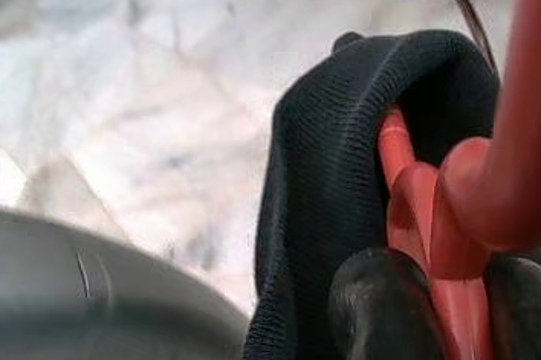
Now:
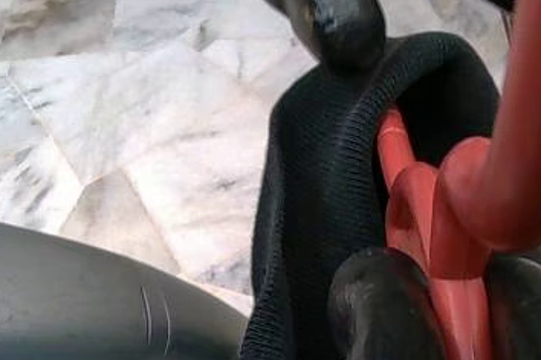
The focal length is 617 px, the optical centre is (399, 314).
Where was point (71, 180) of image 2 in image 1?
[13, 172]
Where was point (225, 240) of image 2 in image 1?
[180, 217]
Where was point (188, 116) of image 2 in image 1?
[128, 95]
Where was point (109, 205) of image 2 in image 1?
[56, 193]
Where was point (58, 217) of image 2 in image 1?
hidden
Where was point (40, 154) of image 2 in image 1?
out of view
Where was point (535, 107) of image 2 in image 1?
on the gripper
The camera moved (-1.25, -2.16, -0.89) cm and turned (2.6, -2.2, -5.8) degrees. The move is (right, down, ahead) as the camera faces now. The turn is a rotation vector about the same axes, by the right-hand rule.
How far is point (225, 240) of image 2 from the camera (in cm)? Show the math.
Match in image 1: (180, 217)
Lens distortion: small
Without the rotation = (180, 217) rotated by (-2.6, 2.2, 5.8) degrees = (217, 227)
Shift in y = 227 − 240 = -13 px
Pixels from centre = 227 − 314 = -87 px
Depth = (focal length × move down − pixels from centre × move ahead) / shift = (617 × (-2.16) − (-87) × (-0.89)) / (-13) = (-1332.72 − 77.43) / (-13) = -1410.15 / (-13) = 108.5 cm
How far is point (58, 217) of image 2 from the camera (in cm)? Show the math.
Match in image 1: hidden, so can't triangulate
Depth by eye ≈ 120.9 cm
